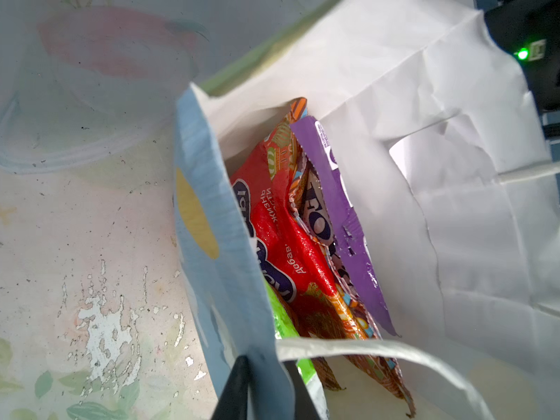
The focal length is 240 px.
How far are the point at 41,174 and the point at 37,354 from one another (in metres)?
0.185

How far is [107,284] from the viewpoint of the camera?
259 millimetres

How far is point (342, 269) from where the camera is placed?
0.161 meters

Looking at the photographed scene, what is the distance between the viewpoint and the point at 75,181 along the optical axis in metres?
0.250

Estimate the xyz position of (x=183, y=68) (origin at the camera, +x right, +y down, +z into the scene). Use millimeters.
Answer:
(-122, -165, 297)

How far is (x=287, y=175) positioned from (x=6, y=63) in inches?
12.50

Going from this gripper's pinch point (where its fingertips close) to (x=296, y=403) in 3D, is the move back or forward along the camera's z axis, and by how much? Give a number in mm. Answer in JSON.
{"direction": "back", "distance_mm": 23}

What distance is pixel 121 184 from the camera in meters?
0.267

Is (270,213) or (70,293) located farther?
(70,293)

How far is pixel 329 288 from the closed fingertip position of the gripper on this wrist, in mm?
76

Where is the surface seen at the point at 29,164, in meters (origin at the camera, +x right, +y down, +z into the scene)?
(-0.267, -0.046, 0.234)

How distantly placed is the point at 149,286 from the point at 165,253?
42 millimetres

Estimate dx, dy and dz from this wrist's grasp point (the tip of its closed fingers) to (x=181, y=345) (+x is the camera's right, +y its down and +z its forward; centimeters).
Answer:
(-12.1, 10.9, 19.7)

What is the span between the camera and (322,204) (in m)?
0.162

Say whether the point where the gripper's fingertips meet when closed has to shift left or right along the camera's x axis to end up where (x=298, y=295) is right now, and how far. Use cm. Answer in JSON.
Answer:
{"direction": "right", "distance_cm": 2.0}

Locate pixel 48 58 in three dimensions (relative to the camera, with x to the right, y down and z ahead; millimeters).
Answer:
(-249, -152, 244)

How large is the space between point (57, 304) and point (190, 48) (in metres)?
0.324

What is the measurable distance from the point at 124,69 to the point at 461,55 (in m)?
0.318

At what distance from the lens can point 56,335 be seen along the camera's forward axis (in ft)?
0.779

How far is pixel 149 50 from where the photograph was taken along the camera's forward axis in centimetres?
28.3

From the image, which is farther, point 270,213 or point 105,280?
point 105,280

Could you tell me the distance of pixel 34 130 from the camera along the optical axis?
0.778ft

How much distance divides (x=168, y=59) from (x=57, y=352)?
345 millimetres

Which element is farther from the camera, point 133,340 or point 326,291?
point 133,340

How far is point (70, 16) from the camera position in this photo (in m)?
0.254
